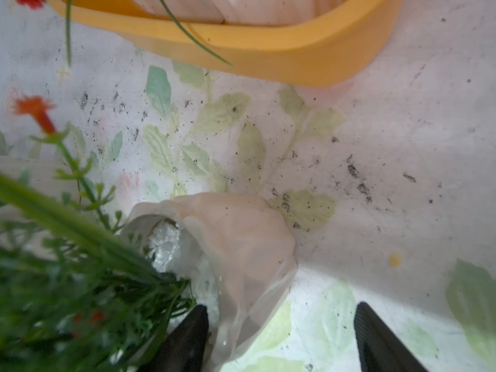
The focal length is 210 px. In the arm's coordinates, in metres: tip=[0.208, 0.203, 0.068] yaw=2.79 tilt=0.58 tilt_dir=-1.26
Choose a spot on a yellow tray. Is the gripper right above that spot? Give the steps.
Yellow tray: pixel (314, 53)
Spot straight below the gripper: (310, 269)
Offset right in the picture ≈ 0.013 m
Offset up in the picture ≈ 0.112 m
Picture right, in the arm's axes = (cos(yaw), sin(yaw)) = (cos(2.79), sin(2.79)) = (-0.939, 0.344)
Picture up, in the arm's axes = (-sin(yaw), cos(yaw)) = (-0.344, -0.939)
Move = offset right × picture right + offset up × picture up = 0.013 × (-0.939, 0.344) + 0.112 × (-0.344, -0.939) = (-0.051, -0.101) m
New position = tip + move = (0.208, 0.203) + (-0.051, -0.101) = (0.157, 0.102) m
Distance to move = √((-0.051)² + (-0.101)²) = 0.113 m
Lined up (within 0.02 m)? 0.113 ≥ 0.02, so no
